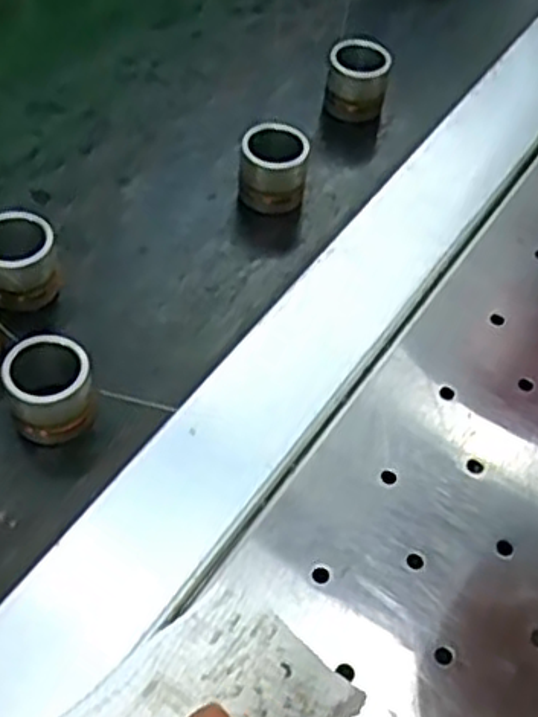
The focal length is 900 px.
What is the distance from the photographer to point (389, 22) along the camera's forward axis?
1.440ft

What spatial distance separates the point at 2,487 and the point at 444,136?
0.220 m

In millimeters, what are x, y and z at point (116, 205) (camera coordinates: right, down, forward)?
(-57, -57, 343)

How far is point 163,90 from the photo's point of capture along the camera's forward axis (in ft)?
1.285

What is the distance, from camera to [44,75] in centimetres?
38.7

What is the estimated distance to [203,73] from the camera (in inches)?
15.80

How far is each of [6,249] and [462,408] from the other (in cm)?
15.5

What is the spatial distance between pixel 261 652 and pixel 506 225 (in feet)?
0.626

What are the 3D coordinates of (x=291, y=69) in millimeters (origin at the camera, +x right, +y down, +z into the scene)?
(10, -128, 410)

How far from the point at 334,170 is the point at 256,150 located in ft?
0.141

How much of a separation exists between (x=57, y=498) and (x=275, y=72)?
230mm

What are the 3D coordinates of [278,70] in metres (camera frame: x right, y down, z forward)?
(0.004, -0.127, 0.408)

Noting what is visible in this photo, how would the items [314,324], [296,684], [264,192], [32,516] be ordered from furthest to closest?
[264,192] → [314,324] → [32,516] → [296,684]

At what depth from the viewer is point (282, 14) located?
440 millimetres

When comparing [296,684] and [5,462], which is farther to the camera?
[5,462]

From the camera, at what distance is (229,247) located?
0.333 meters

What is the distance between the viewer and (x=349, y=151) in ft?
1.221

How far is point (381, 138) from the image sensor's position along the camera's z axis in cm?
37.9

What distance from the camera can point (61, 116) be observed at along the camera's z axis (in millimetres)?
367

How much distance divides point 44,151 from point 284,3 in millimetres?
161

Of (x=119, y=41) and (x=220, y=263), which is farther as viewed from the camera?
(x=119, y=41)

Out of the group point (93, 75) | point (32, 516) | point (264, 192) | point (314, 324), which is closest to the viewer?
point (32, 516)

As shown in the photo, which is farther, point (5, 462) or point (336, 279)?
point (336, 279)
